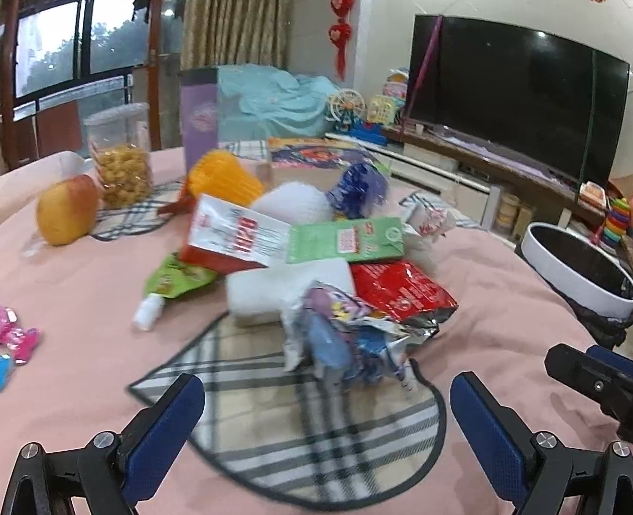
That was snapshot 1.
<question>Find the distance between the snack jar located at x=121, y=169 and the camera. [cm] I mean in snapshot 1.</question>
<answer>about 37.0 centimetres</answer>
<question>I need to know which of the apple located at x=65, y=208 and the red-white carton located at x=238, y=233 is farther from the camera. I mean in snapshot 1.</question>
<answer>the apple</answer>
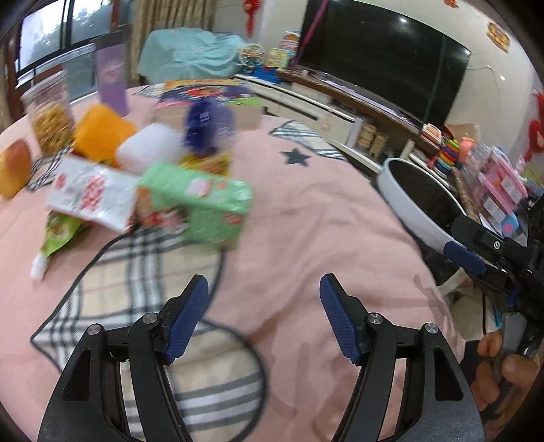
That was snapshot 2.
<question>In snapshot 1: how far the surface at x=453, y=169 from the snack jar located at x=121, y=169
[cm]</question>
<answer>about 145.1 centimetres</answer>
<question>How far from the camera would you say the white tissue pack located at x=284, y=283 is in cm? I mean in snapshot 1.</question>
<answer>about 18.9 centimetres</answer>
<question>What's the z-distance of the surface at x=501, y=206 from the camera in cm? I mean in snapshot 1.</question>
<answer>about 125.4 centimetres</answer>
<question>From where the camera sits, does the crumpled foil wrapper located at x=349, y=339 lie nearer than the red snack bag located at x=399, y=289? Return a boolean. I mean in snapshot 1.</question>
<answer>true</answer>
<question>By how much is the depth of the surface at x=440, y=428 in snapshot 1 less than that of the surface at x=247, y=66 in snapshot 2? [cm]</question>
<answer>131.2 centimetres</answer>
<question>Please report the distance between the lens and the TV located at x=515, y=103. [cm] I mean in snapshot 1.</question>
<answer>about 110.1 centimetres</answer>
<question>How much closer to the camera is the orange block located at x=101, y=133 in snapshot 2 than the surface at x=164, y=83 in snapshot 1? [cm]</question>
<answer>181.5 centimetres</answer>
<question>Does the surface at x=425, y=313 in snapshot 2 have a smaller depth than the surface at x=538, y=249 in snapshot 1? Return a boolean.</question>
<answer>true</answer>
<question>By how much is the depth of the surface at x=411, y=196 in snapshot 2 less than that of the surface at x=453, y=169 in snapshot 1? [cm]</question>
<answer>107.7 centimetres</answer>
